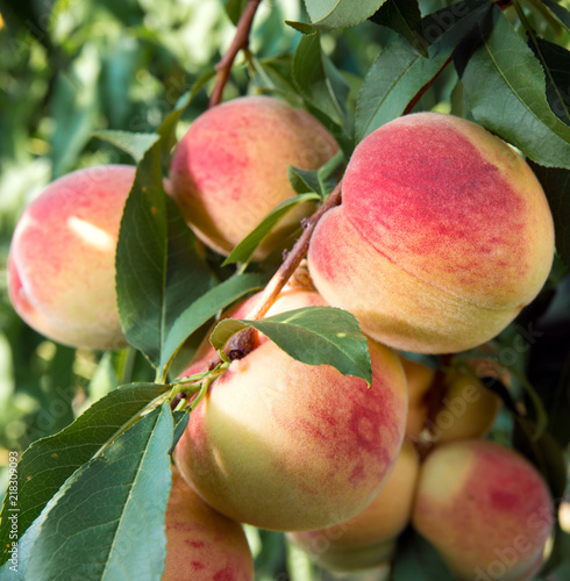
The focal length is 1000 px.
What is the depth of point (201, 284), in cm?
36.6
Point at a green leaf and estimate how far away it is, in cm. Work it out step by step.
Location: (155, 260)
Endpoints: (155, 144), (157, 363)
Apparent size = √((157 − 155)² + (363 − 144)²) = 219 px
Real size ≈ 7.7 cm
Distance from the camera = focal length × real size ÷ apparent size = 1000 × 7.7 ÷ 219 = 35.2 cm
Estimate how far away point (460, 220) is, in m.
0.275
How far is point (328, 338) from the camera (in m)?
0.264
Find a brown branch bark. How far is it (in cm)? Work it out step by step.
Location: (276, 284)
Endpoints: (213, 367), (341, 181)
Apparent size = √((341 − 213)² + (367 − 181)²) = 226 px
Real size ≈ 6.8 cm
Distance from the camera = focal length × real size ÷ apparent size = 1000 × 6.8 ÷ 226 = 30.1 cm
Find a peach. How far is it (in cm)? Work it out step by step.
Location: (434, 236)
Endpoints: (362, 329), (506, 145)
Apparent size = √((506 − 362)² + (329 − 145)²) = 234 px
Real size ≈ 6.6 cm
Distance from the camera = focal length × real size ÷ apparent size = 1000 × 6.6 ÷ 234 = 28.2 cm
